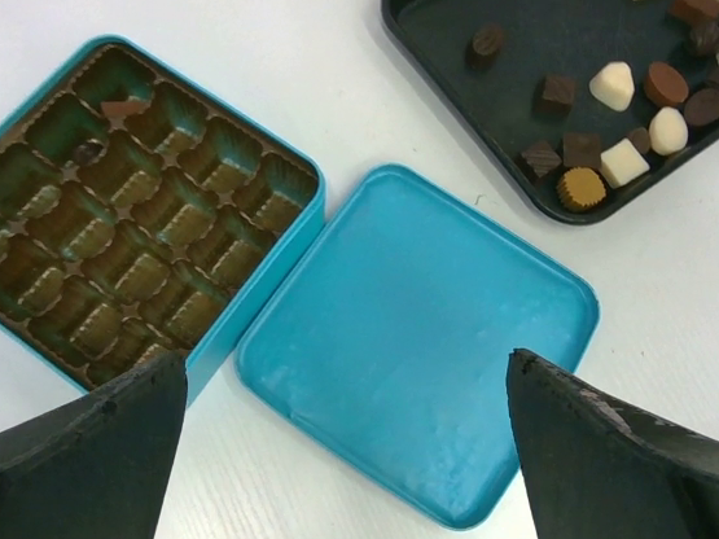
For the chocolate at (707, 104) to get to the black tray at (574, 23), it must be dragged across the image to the left.
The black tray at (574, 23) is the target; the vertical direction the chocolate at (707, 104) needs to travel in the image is up.
